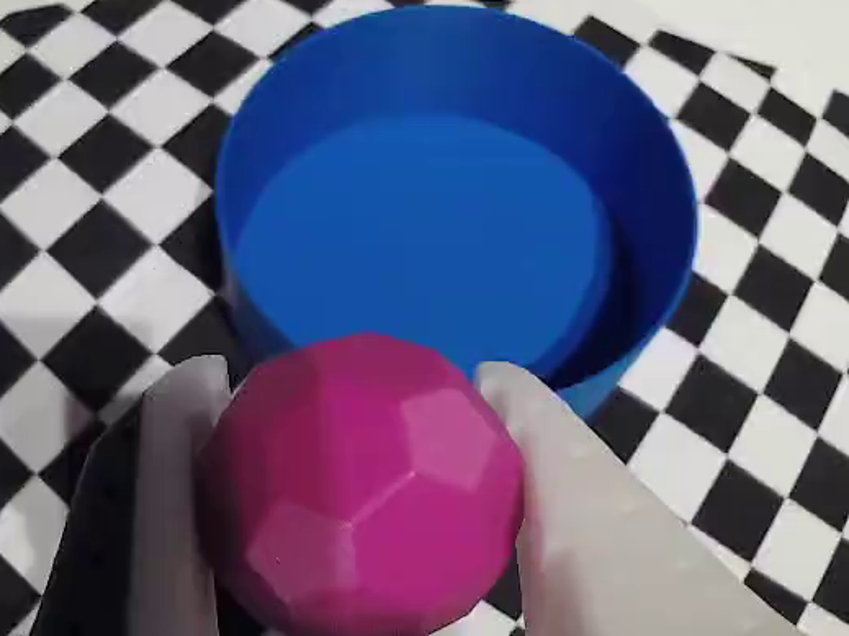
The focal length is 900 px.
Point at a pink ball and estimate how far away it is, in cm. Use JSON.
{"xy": [360, 471], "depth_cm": 8.0}
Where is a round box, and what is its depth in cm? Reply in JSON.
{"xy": [447, 179], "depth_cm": 22.8}
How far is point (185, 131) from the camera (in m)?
0.227
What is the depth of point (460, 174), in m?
0.229
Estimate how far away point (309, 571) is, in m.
0.078
